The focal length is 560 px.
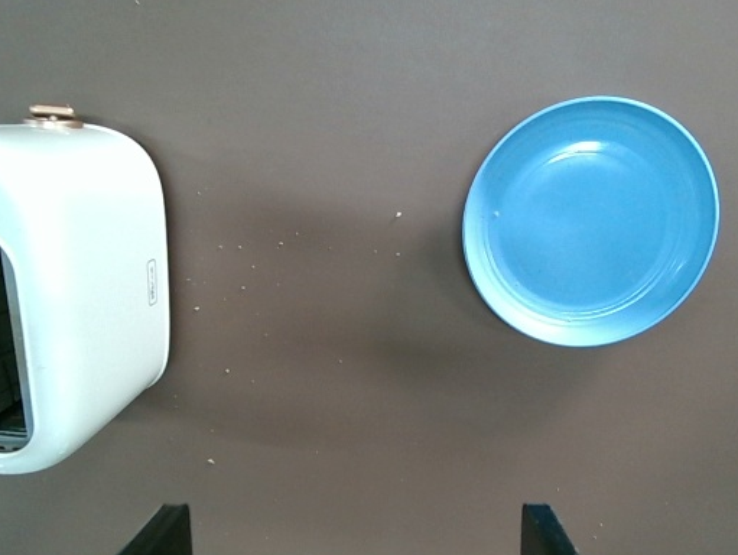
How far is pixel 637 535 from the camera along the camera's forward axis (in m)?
0.531

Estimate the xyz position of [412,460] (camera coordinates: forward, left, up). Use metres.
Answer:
(0.530, -0.042, -0.176)

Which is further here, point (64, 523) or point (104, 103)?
point (64, 523)

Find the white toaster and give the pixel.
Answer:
(49,291)

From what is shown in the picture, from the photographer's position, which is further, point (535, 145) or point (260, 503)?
point (260, 503)

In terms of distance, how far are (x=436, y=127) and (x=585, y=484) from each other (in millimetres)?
362

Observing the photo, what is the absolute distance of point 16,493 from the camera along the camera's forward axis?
22.80 inches

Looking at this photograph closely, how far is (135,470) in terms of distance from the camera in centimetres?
55.9

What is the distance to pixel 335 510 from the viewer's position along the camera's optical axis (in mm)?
552

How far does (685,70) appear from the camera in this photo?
423 mm

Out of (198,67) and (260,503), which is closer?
(198,67)

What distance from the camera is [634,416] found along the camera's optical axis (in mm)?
499

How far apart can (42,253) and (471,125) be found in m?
0.314

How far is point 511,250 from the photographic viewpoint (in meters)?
0.462

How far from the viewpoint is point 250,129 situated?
1.520 ft

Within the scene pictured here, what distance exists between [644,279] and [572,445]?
0.561ft

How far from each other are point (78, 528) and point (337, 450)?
29.5cm

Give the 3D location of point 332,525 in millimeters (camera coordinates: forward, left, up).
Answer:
(557, 36, -251)
